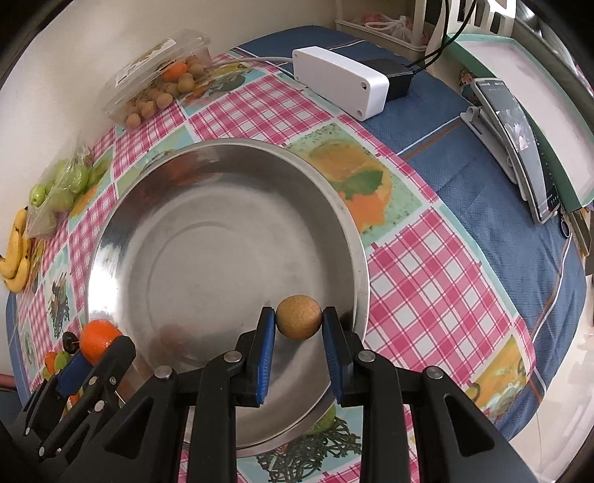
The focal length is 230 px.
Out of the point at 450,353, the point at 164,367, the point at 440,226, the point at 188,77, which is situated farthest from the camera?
the point at 188,77

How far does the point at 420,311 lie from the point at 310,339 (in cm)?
7.6

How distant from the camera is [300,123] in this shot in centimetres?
19.2

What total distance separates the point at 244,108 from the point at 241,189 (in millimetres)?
116

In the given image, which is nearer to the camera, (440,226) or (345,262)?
(345,262)

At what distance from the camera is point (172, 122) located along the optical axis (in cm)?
22.0

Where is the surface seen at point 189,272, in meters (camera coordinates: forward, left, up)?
(0.165, 0.084, -0.013)

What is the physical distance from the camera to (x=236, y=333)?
147mm

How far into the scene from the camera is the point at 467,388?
10.9 centimetres

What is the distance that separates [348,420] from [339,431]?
0.010 meters

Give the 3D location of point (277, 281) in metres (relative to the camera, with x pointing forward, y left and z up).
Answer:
(0.153, 0.012, -0.018)

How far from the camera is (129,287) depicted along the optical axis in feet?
0.546

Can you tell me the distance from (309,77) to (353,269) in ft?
0.704

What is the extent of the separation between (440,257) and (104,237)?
0.280 m

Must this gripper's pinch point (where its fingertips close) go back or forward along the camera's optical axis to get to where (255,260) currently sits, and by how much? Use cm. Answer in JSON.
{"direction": "forward", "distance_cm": 3.0}

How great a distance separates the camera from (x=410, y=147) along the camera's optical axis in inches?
6.73

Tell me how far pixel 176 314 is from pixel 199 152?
13.1cm

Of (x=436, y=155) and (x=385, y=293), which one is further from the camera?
(x=436, y=155)

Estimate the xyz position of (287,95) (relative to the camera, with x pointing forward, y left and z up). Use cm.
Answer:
(20.7, 0.9, 17.7)

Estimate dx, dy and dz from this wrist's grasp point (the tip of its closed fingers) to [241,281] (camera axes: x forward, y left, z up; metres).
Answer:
(0.028, 0.040, 0.018)

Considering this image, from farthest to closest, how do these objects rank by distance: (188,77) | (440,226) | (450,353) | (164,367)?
(188,77), (440,226), (450,353), (164,367)

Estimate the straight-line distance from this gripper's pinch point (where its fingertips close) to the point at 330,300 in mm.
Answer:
22

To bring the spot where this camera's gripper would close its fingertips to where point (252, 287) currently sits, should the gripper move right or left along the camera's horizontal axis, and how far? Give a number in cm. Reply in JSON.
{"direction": "left", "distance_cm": 3.1}

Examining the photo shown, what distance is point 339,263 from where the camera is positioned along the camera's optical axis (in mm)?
129

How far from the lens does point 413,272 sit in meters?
0.141

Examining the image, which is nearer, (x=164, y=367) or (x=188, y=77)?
(x=164, y=367)

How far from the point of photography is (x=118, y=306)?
0.522ft
